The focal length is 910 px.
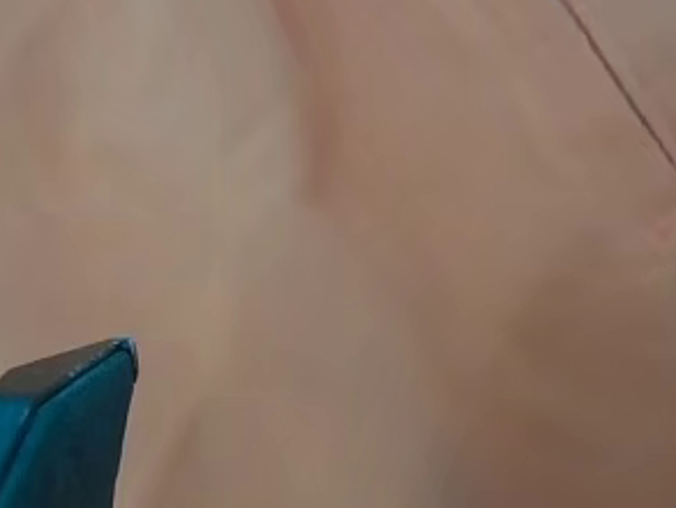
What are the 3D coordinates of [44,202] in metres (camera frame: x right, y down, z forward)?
(-0.053, -0.009, 0.167)

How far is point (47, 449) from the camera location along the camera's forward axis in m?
0.075

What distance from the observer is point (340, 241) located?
157 mm

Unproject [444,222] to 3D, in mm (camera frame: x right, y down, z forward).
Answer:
(18, -5, 159)

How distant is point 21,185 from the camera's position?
0.168 metres

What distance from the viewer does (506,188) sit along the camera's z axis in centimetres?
16.0

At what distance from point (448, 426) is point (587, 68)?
0.072 meters

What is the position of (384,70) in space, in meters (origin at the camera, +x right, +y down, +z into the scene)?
(0.009, -0.034, 0.174)

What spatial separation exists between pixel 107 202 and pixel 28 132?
0.022m

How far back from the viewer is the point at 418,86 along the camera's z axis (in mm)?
172

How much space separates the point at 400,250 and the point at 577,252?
0.030m

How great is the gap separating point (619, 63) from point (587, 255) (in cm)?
3.8

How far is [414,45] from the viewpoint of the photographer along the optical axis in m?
0.176

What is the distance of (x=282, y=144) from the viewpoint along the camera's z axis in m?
0.164

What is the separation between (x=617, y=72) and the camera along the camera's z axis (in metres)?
0.165

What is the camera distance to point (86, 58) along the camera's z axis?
0.175 meters
